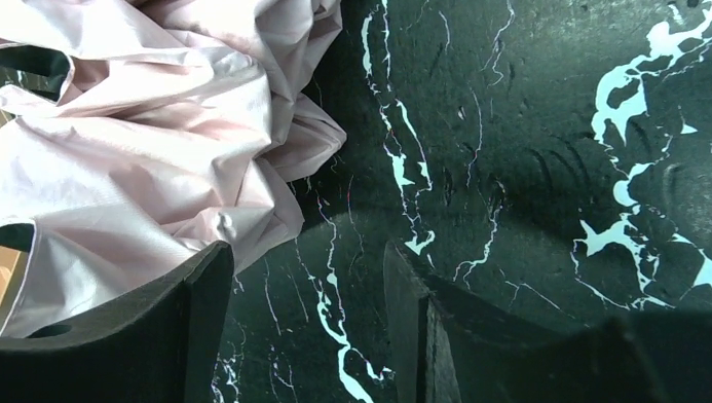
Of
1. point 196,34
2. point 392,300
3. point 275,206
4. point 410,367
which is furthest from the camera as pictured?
point 275,206

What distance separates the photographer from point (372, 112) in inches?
8.44

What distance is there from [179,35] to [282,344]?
0.688 ft

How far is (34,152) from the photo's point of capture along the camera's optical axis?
0.16 meters

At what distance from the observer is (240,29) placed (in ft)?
0.51

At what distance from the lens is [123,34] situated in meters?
0.14

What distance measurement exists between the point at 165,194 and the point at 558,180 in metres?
0.15

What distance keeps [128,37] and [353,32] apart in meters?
0.10

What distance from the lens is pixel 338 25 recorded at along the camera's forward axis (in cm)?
20.4

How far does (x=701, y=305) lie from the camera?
16.6 centimetres

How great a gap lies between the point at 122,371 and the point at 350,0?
18.6cm

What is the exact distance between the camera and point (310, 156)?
21.8cm

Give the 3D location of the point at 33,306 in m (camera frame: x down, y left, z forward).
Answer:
(0.038, 0.116, 0.152)

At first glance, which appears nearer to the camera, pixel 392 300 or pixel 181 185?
pixel 392 300

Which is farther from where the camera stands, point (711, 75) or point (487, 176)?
point (487, 176)

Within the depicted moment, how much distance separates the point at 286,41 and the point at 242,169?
5.3 cm

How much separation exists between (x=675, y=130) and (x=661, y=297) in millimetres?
62

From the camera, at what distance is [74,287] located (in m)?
0.15

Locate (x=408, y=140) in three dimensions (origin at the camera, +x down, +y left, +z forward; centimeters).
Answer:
(-2.8, -2.4, 20.8)

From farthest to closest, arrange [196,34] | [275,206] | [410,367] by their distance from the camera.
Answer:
[275,206]
[196,34]
[410,367]

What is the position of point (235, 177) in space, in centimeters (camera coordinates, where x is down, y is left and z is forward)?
(-1.0, 4.8, 17.4)

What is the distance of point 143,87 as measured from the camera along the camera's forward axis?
0.505 ft

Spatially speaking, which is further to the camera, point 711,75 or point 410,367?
point 711,75
